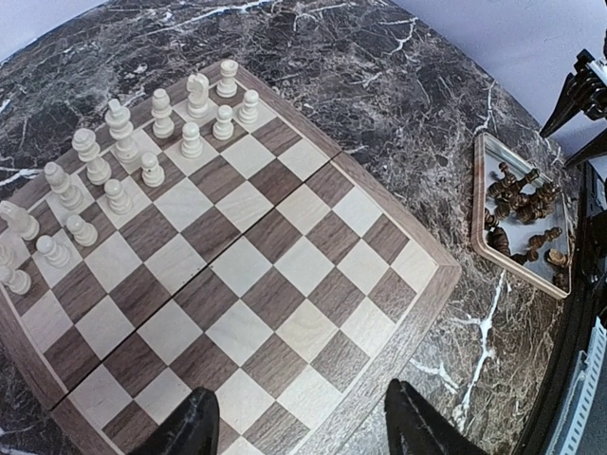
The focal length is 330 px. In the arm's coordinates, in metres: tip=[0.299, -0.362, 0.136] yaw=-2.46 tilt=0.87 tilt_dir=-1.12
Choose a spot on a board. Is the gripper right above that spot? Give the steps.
Board: at (268, 280)
Spot straight below the gripper: (260, 385)
Error right in the image ≈ 0.004 m
Error up in the image ≈ 0.067 m
Image right, in the arm's axes = (cos(yaw), sin(yaw)) = (cos(-2.46), sin(-2.46)) = (-0.777, -0.630)
Image up, in the arm's axes = (-sin(yaw), cos(yaw)) = (0.630, -0.777)
Move = error right × image right + error up × image up = 0.004 × (-0.777, -0.630) + 0.067 × (0.630, -0.777) = (0.039, -0.055) m
Target = tip + move = (0.299, -0.362) + (0.039, -0.055) = (0.338, -0.417) m
Distance to move = √(0.039² + (-0.055)²) = 0.067 m
Lined up (within 0.02 m)? 0.067 ≥ 0.02, so no
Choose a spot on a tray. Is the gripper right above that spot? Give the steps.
Tray: at (491, 152)
Spot straight below the gripper: (260, 385)
Error right in the image ≈ 0.286 m
Error up in the image ≈ 0.243 m
Image right, in the arm's axes = (cos(yaw), sin(yaw)) = (cos(-2.46), sin(-2.46)) = (-0.777, -0.630)
Image up, in the arm's axes = (-sin(yaw), cos(yaw)) = (0.630, -0.777)
Move = error right × image right + error up × image up = 0.286 × (-0.777, -0.630) + 0.243 × (0.630, -0.777) = (-0.069, -0.369) m
Target = tip + move = (0.299, -0.362) + (-0.069, -0.369) = (0.230, -0.731) m
Distance to move = √((-0.069)² + (-0.369)²) = 0.375 m
Lined up (within 0.02 m)? 0.375 ≥ 0.02, so no
